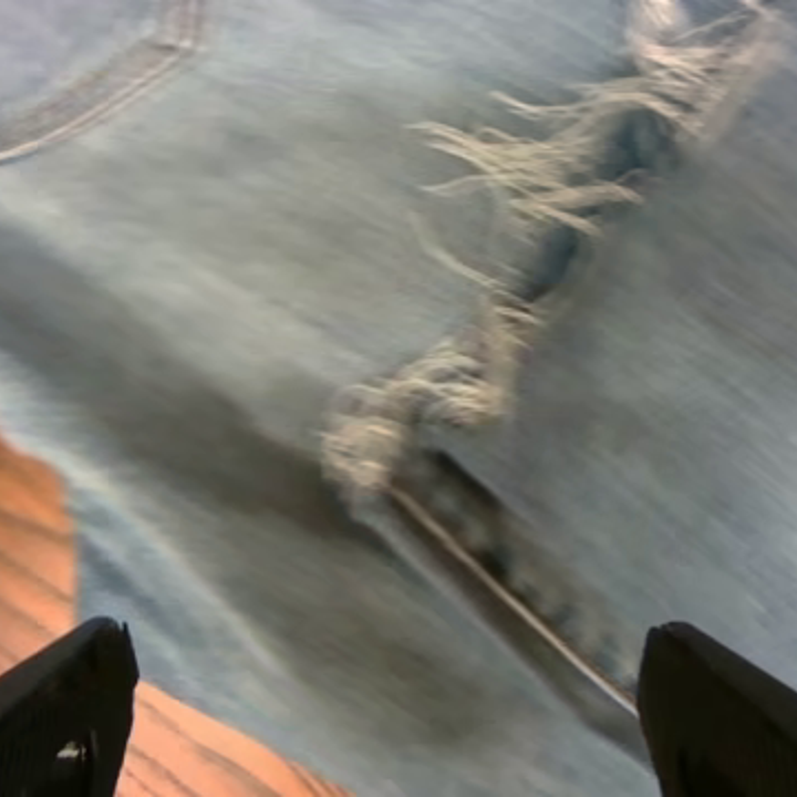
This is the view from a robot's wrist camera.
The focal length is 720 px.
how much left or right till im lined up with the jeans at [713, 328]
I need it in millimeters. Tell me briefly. Measured left/right from the fingertips, the jeans at [713, 328] sits 72 millimeters to the right.
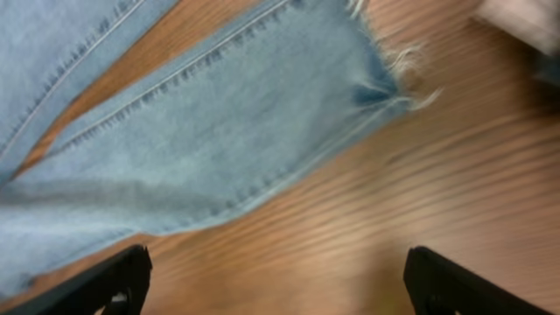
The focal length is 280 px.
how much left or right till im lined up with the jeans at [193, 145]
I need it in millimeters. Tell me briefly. Measured left/right from the fingertips, the jeans at [193, 145] sits 85 millimeters to the left.
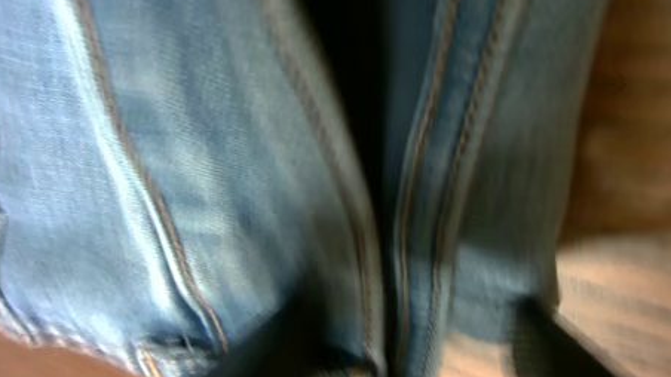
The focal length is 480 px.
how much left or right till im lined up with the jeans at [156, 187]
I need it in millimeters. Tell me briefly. Measured left/right from the fingertips, the jeans at [156, 187] sits 66 millimeters to the left.
